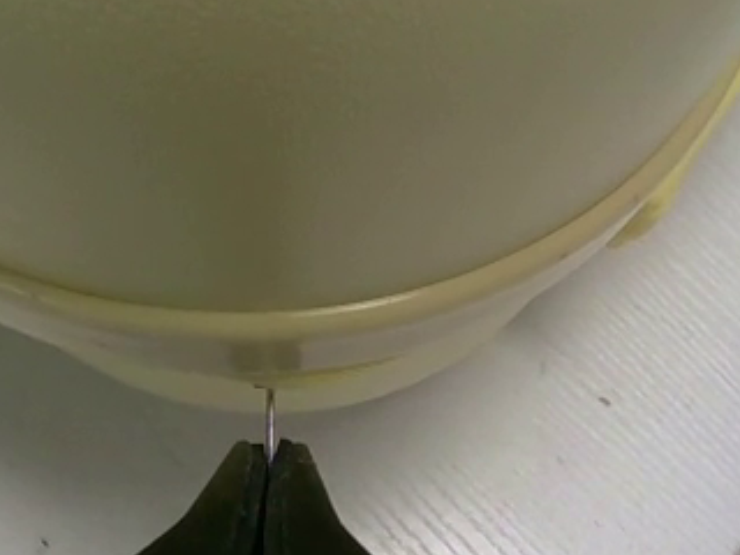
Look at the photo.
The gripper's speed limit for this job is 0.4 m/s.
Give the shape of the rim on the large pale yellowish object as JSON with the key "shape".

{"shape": "curved"}

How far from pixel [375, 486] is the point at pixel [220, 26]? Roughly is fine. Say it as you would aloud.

Seven inches

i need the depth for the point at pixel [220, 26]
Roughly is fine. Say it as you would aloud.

Three inches

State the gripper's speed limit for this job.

The gripper's speed limit is 0.4 m/s.

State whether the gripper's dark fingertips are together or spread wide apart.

Together

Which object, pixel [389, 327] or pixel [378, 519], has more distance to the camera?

Pixel [378, 519]

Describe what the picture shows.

A close-up of a large, pale yellowish rounded object with a raised rim on a whitish, grained surface, with dark gripper tips and a thin metal piece at the bottom edge.

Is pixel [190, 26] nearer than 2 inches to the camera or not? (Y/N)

N

